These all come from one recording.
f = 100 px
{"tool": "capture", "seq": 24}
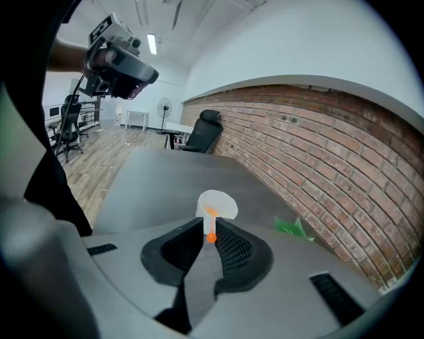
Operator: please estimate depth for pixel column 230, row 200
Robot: The camera is 262 mm from pixel column 230, row 200.
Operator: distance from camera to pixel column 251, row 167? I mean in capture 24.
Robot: I'd estimate 717 mm.
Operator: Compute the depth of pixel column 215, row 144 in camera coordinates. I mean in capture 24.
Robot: Depth: 1174 mm.
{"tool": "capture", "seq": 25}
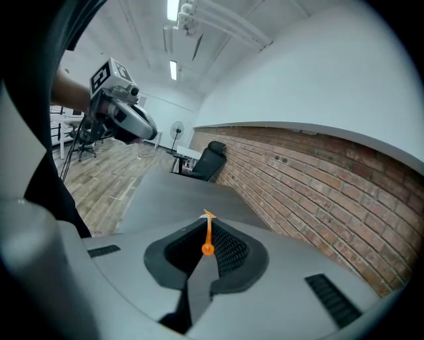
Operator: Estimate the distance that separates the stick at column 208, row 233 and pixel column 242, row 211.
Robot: The distance is about 627 mm.
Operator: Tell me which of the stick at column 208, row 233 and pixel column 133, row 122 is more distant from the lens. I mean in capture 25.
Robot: Pixel column 133, row 122 is the farther one.
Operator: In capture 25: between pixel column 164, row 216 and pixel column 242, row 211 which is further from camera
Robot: Farther: pixel column 242, row 211
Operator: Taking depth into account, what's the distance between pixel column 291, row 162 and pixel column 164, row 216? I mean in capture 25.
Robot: My estimate is 780 mm.
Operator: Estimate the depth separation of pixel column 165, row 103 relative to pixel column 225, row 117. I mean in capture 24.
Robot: Estimated 1822 mm.
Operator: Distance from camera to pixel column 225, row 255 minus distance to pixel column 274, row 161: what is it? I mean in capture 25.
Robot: Close to -594 mm.
